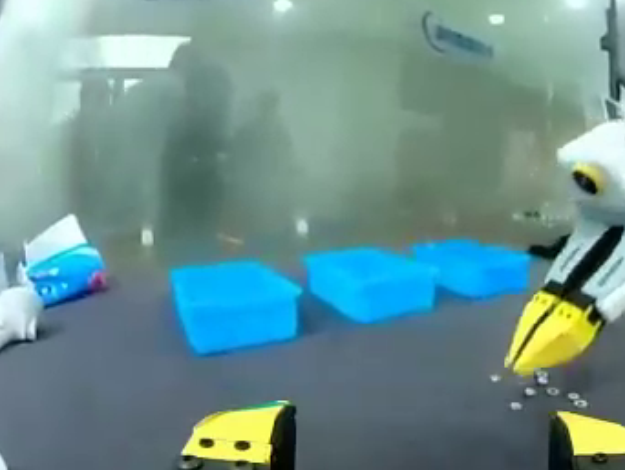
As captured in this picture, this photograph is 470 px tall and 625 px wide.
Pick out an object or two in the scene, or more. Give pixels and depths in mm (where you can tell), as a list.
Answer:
- black table (381, 448): 207 mm
- glass wall (309, 64)

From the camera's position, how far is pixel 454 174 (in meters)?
0.87

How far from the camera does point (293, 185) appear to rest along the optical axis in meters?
0.72

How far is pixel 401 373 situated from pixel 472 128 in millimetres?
756

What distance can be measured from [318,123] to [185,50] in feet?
0.96

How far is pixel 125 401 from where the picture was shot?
261 mm

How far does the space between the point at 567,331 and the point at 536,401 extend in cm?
7.7

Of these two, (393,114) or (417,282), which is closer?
(417,282)

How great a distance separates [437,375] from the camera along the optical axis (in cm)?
29.2

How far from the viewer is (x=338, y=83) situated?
726mm

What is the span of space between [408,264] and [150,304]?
0.36 meters

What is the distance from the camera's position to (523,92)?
930 millimetres

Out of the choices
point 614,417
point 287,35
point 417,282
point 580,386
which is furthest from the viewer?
point 287,35

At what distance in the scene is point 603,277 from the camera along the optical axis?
19.1 cm

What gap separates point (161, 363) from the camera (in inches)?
13.01

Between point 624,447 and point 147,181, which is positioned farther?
point 147,181

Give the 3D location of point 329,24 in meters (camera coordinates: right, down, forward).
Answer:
(0.009, -0.415, 0.697)

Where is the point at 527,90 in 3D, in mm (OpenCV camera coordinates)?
(586, -429, 932)
